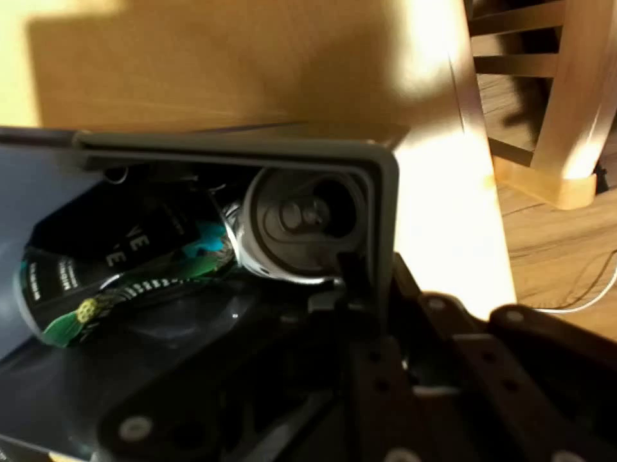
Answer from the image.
Query: Can you tell how far point [6, 174] is from the camera? A rough figure will do.
Result: 238 millimetres
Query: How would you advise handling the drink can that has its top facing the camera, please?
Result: Grip it gently around its sides so the thin metal isn't crushed, and keep it upright in case any liquid remains.
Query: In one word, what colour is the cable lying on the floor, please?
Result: White
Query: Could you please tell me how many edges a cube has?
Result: Twelve edges
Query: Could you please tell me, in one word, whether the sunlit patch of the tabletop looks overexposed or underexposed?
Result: Overexposed
Query: Tell me how far into the scene the light wooden chair near [586, 96] sits, measured from the camera. A rough figure will do.
Result: 408 millimetres
